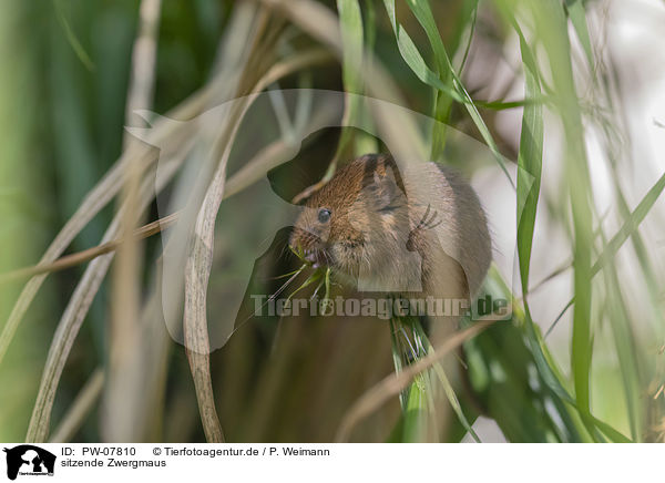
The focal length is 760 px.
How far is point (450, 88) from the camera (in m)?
0.187
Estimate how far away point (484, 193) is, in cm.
20.3
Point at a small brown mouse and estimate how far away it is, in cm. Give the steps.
Location: (398, 229)
Endpoints: (303, 212), (489, 245)
Apparent span = sqrt((489 - 303)^2 + (245 - 212)^2) = 189 px
Real span: about 5.0 cm
Distance = focal length * real span / apparent span = 760 * 5.0 / 189 = 20.1 cm
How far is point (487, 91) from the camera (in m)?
0.209
